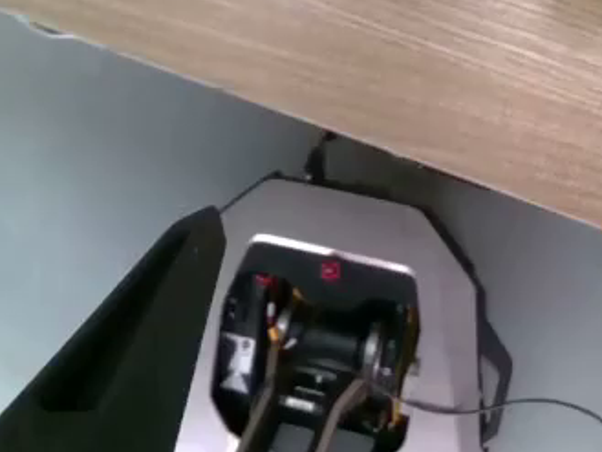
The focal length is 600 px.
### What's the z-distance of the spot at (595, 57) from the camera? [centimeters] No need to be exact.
Its depth is about 31 cm.

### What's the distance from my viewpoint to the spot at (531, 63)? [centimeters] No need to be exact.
Looks like 32 cm.

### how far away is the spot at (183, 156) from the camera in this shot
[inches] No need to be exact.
Roughly 47 in from the viewpoint.

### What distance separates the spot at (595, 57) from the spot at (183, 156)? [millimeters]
Somewhere around 947 mm.

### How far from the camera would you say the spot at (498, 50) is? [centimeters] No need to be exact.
The camera is 33 cm from the spot at (498, 50).

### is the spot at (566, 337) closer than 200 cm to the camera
Yes

